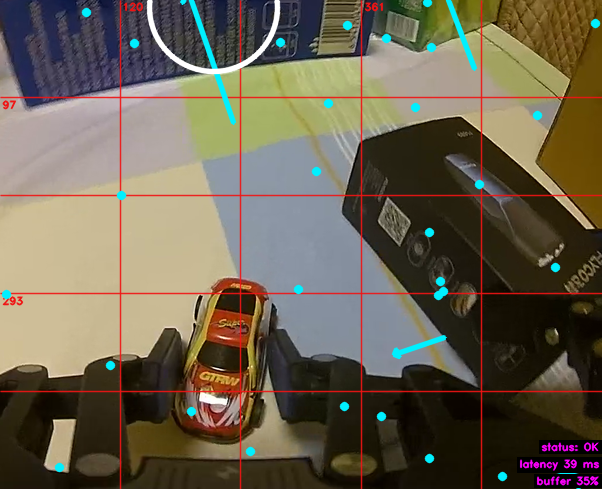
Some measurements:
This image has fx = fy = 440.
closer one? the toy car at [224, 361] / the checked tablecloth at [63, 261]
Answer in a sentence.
In this photo, of the toy car at [224, 361] and the checked tablecloth at [63, 261], the one closer to the camera is the toy car.
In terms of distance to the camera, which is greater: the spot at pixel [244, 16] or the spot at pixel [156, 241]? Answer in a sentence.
Between the spot at pixel [244, 16] and the spot at pixel [156, 241], the more distant from the lens is the spot at pixel [244, 16].
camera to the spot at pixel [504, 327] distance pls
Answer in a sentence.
From the look of it, the spot at pixel [504, 327] is 143 mm from the camera.
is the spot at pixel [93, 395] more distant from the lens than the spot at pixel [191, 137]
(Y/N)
N.
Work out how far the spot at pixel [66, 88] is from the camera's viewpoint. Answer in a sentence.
The distance from the camera to the spot at pixel [66, 88] is 257 mm.
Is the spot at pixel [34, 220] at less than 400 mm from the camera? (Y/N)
Y.
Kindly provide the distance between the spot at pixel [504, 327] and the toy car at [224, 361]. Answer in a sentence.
The estimated distance from the toy car at [224, 361] to the spot at pixel [504, 327] is 99 mm.
